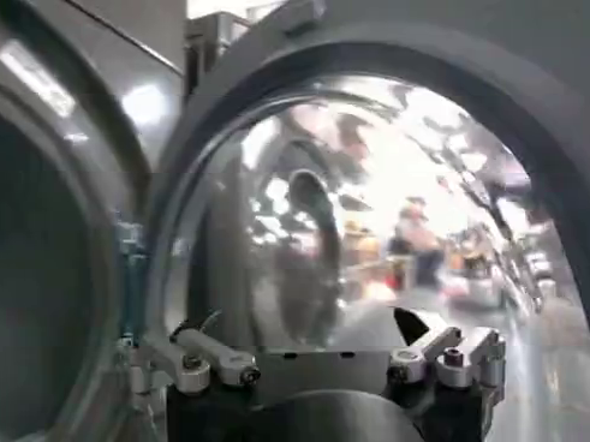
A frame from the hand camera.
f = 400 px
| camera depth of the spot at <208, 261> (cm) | 66.0 |
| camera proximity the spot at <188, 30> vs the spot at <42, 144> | spot at <42, 144> |
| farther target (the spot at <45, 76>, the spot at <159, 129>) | spot at <159, 129> |
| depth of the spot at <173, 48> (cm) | 55.4 |
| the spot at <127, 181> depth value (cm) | 47.9 |
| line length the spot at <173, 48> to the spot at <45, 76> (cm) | 20.3 |
